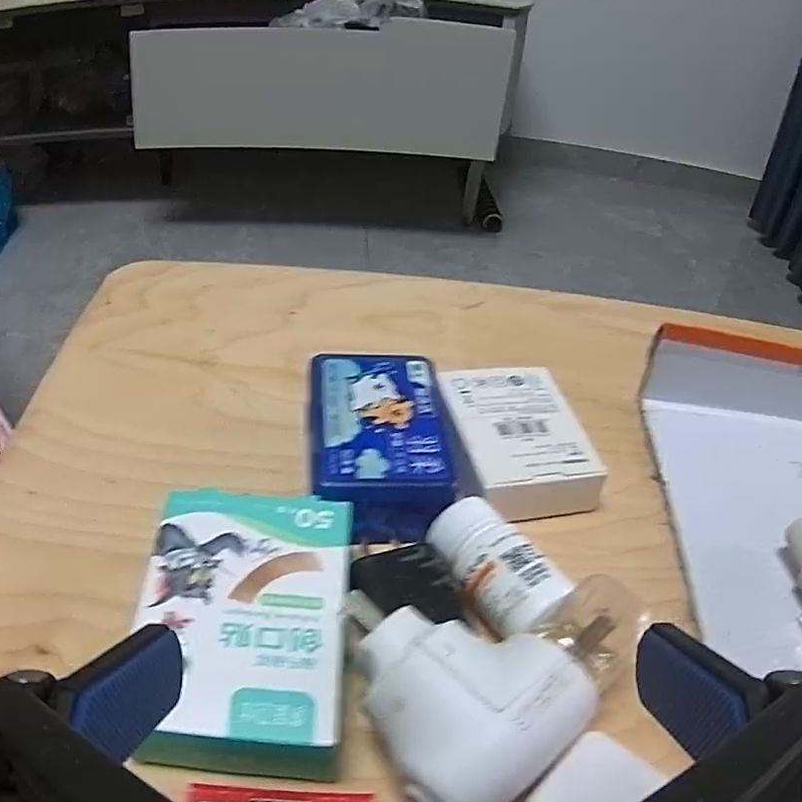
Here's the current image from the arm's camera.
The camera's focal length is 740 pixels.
Between the plaster box at pixel (247,630) and the black adapter at pixel (405,580), the nearer to the camera turns out to be the plaster box.
Between the white plug at pixel (475,709) and the table at pixel (218,323), the nearer to the camera turns out to be the white plug.
Between the blue case at pixel (381,427) and the amber bottle at pixel (588,625), the nearer to the camera turns out to be the amber bottle.
The estimated depth of the pill bottle at pixel (499,566) from the camera is 0.26 m.
Between the amber bottle at pixel (588,625) and the pill bottle at pixel (499,566), the distance is 0.04 m.
